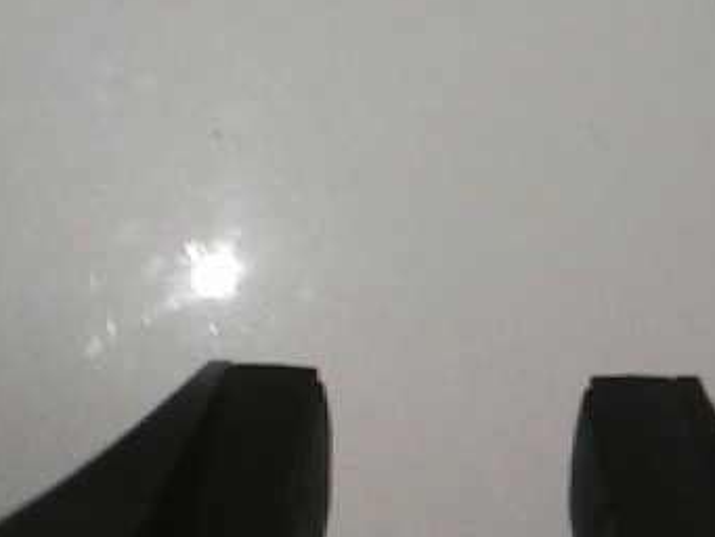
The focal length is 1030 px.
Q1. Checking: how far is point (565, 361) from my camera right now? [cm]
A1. 39.6 cm.

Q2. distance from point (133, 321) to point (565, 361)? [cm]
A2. 17.1 cm.

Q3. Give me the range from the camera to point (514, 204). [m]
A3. 0.423 m.

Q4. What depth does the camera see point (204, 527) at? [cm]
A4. 9.1 cm.

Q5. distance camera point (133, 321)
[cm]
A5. 42.1 cm.

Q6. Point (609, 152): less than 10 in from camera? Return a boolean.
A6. False

